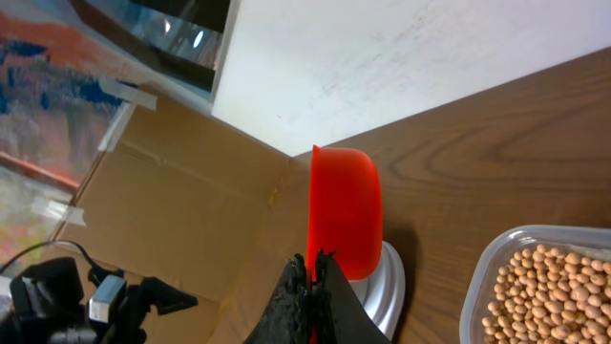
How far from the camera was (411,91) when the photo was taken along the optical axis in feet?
1.653

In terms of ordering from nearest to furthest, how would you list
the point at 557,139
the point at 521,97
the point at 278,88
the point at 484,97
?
the point at 557,139 < the point at 521,97 < the point at 484,97 < the point at 278,88

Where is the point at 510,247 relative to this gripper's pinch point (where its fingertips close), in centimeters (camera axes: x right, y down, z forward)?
(15.4, 2.2, 13.3)

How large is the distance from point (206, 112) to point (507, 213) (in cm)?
104.4

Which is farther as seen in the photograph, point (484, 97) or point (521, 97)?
point (484, 97)

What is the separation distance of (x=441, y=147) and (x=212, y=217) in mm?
885

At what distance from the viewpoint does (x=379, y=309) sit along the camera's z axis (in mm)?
367

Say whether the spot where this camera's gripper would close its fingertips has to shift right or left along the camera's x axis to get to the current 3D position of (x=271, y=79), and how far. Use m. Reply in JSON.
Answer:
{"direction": "left", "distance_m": 0.067}

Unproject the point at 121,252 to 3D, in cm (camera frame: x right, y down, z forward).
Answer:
(-60.7, 27.6, 103.2)

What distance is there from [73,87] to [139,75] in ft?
0.683

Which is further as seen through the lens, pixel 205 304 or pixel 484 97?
pixel 205 304

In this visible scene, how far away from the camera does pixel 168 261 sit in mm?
1074

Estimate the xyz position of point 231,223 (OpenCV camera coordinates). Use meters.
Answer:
(-0.264, 0.196, 1.153)

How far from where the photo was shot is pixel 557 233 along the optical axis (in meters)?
0.201

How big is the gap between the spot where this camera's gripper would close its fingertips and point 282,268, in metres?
0.732

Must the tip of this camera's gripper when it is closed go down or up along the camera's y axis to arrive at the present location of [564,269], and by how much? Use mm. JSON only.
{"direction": "down", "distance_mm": 32}

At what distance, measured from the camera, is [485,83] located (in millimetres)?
419

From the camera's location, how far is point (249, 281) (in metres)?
0.977

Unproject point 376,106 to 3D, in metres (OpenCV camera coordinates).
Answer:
(0.142, -0.123, 0.596)

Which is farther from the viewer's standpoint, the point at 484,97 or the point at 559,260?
the point at 484,97

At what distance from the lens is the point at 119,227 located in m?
1.036

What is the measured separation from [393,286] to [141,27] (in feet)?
3.275

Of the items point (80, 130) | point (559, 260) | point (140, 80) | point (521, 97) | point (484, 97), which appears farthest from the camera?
point (140, 80)

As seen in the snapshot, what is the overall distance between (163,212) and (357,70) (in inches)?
34.20

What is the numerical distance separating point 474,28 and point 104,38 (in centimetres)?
112.0

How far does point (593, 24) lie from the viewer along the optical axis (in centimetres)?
29.0

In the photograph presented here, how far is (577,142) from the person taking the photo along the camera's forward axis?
0.288 m
